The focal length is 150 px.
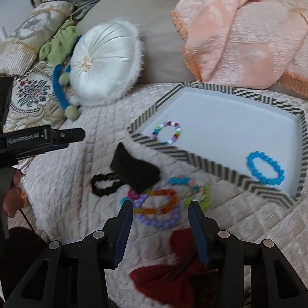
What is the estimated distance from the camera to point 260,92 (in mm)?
348

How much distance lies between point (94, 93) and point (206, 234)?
23.09 inches

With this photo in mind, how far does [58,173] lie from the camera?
0.36 metres

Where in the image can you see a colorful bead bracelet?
[168, 132]

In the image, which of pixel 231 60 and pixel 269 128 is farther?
pixel 231 60

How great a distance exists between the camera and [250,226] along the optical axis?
156 millimetres

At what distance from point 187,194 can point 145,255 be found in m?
0.11

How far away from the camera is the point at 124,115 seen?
17.73 inches

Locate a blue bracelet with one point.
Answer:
(265,170)

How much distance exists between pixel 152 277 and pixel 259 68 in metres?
0.50

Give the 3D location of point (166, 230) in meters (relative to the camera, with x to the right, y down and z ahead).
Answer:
(0.016, 0.103, 0.189)

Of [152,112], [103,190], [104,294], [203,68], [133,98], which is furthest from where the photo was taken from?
[133,98]

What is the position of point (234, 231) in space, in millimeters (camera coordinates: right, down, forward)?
(104, 98, 160)

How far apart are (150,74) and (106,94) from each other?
21.0 cm

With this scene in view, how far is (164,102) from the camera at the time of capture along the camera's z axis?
0.38m

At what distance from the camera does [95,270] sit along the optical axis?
0.154 feet

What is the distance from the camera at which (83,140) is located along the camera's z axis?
0.42m

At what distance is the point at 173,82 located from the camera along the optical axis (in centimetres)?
56.2

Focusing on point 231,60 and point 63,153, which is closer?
point 231,60

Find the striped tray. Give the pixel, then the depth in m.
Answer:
(207, 165), 0.217 m
